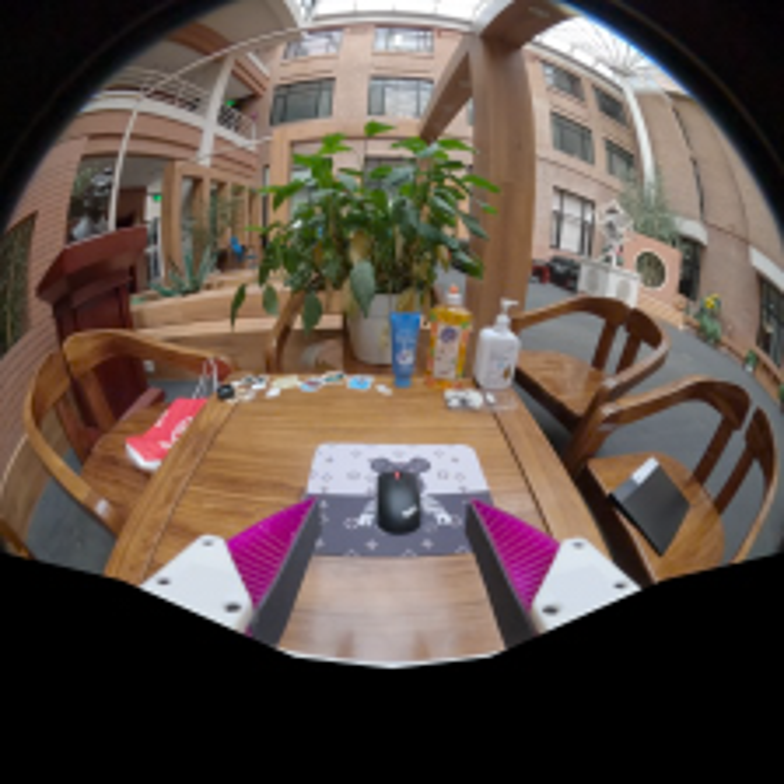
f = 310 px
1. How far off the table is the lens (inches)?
about 12.7 inches
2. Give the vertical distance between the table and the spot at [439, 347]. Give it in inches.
about 3.7 inches
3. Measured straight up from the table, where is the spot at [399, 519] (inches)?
about 0.9 inches
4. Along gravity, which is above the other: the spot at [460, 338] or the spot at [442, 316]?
the spot at [442, 316]
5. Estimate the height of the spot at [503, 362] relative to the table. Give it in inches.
about 2.7 inches
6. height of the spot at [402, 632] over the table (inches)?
about 0.0 inches
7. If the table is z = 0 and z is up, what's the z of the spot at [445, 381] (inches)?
about 0.8 inches
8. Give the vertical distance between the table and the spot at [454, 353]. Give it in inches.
about 3.3 inches
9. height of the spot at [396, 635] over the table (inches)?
about 0.0 inches
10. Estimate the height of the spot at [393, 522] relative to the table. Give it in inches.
about 0.7 inches
